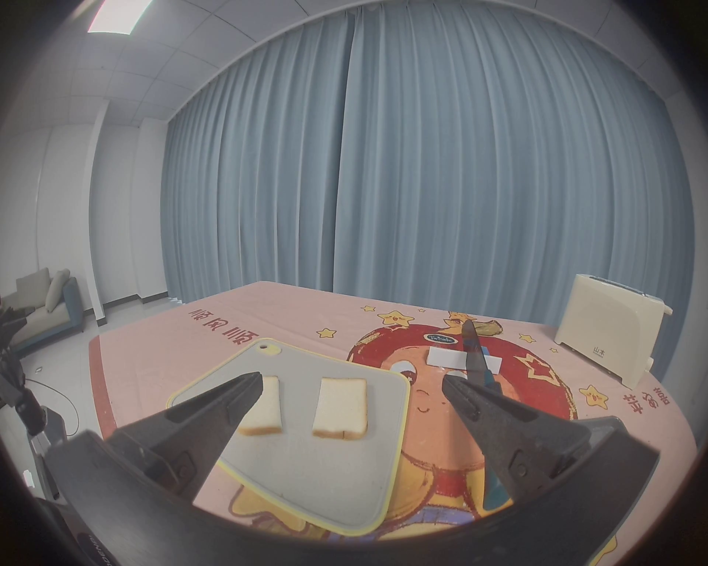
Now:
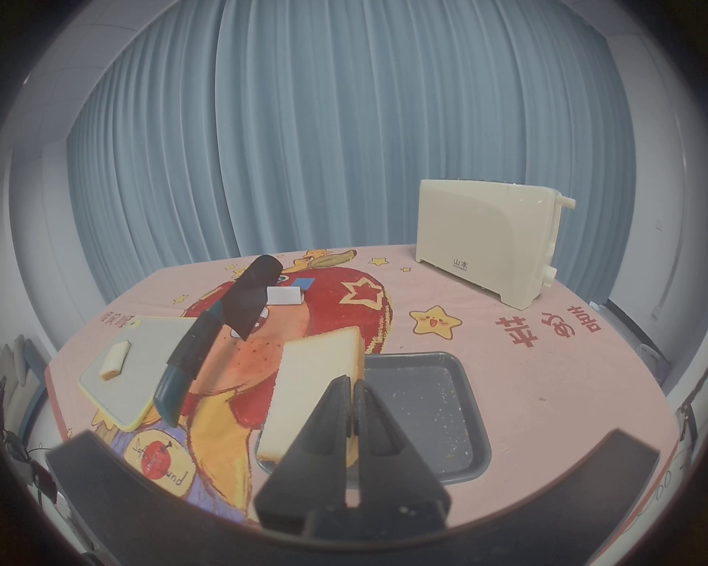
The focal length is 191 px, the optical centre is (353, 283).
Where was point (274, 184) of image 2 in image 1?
[386, 230]
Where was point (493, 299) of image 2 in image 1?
[616, 380]
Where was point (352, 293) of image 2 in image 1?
[531, 368]
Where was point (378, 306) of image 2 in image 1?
[557, 383]
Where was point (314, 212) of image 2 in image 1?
[420, 266]
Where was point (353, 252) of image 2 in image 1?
[496, 323]
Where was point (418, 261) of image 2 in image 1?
[558, 343]
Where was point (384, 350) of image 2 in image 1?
[579, 417]
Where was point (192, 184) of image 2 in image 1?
[300, 207]
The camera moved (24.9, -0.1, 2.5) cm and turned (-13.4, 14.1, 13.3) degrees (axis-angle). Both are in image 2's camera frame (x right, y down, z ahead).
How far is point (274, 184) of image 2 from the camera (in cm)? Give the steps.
Match in image 1: (386, 230)
Lens distortion: too large to triangulate
Depth by eye: about 86.5 cm
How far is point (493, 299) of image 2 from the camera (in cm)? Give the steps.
Match in image 1: (616, 380)
Lens distortion: too large to triangulate
Depth by eye: about 24.3 cm
